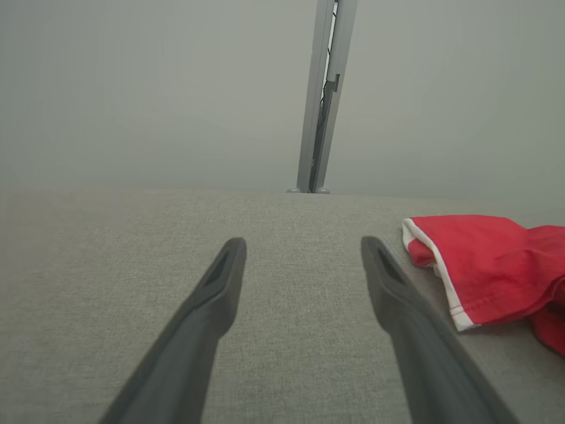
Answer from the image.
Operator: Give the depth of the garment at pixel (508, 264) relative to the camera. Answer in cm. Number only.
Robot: 19.5
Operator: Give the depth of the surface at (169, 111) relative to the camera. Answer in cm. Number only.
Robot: 61.0
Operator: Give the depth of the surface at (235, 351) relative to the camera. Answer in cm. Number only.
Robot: 18.7
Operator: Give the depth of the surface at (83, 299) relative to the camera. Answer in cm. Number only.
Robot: 21.8
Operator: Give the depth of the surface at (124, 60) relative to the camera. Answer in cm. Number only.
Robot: 56.1
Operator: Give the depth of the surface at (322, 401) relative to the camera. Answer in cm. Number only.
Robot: 16.3
